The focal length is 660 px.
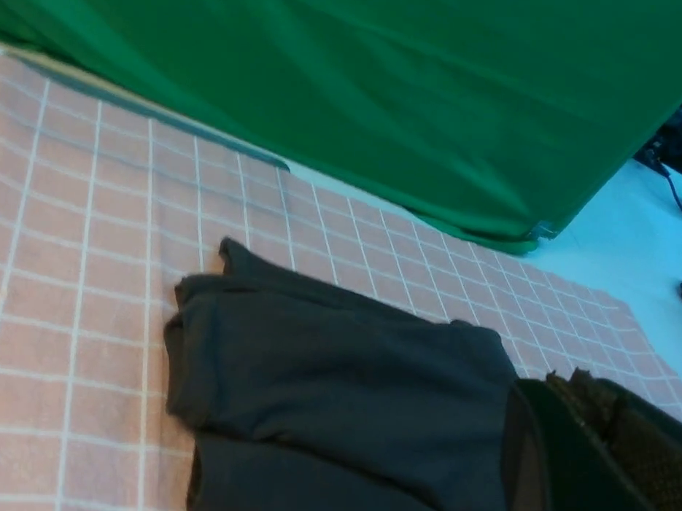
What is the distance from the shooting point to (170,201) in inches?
22.10

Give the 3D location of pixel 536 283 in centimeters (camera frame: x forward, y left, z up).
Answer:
(87.3, -25.4, -3.7)

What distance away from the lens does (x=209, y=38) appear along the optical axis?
24.06 inches

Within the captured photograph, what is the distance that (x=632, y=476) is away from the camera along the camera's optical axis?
3.67 inches

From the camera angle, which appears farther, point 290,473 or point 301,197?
point 301,197

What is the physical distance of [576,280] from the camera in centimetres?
95.9

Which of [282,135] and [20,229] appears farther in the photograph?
[282,135]

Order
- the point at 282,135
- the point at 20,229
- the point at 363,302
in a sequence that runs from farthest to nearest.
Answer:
the point at 282,135
the point at 363,302
the point at 20,229

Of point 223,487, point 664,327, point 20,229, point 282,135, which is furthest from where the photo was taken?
point 664,327

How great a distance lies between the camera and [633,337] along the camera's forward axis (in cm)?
93.1

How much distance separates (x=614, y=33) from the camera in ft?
2.300

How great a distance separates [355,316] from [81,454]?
0.234 meters

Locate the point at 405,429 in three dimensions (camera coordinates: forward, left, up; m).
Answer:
(0.487, -0.047, -0.129)

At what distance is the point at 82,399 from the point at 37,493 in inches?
2.51

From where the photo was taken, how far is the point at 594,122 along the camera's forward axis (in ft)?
2.591

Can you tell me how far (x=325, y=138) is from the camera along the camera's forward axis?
719 millimetres

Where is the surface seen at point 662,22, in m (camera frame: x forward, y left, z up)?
(0.706, -0.333, 0.241)

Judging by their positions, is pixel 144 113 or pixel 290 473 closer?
pixel 290 473

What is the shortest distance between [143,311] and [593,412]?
40.3 cm

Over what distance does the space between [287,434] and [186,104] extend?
1.234 ft

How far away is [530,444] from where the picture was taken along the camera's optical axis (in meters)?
0.103

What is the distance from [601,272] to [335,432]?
722 millimetres

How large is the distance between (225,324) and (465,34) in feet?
1.296
